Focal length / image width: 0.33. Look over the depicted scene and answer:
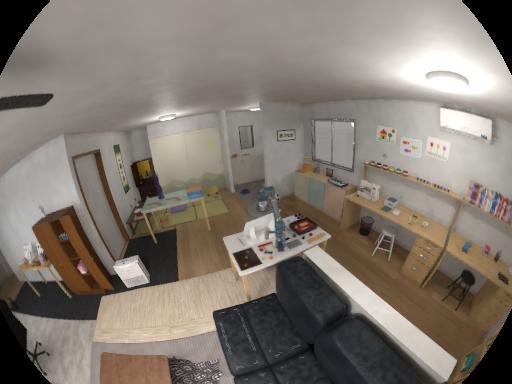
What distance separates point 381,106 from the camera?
6.469ft

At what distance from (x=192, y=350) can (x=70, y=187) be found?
2.598m

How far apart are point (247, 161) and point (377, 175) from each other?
397.4 cm

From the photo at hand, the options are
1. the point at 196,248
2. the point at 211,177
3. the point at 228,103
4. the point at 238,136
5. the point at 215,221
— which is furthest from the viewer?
the point at 238,136

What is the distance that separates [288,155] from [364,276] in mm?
3166

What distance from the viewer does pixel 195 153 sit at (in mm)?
4740

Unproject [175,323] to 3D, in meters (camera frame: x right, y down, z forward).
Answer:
(-0.944, 1.543, 1.406)

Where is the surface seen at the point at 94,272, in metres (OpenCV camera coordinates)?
(-2.276, 1.134, 1.408)

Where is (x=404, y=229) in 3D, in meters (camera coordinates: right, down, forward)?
(2.506, 0.633, 2.034)

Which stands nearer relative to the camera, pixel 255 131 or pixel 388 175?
pixel 388 175

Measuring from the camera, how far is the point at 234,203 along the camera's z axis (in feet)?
14.214

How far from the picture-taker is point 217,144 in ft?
16.150

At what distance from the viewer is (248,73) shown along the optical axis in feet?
4.238

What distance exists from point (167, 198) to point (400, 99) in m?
4.426

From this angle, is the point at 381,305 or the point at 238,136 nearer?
the point at 381,305

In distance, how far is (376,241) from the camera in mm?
2269

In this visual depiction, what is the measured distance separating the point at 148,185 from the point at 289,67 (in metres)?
4.866

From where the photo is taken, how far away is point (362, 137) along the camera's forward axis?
2.536 metres

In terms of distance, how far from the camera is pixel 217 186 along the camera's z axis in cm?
536.5

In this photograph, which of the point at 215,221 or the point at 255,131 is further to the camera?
the point at 255,131

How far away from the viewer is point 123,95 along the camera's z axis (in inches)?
40.51

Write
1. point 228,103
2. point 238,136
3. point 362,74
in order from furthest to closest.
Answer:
point 238,136, point 228,103, point 362,74

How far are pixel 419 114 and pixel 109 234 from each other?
550.9 centimetres
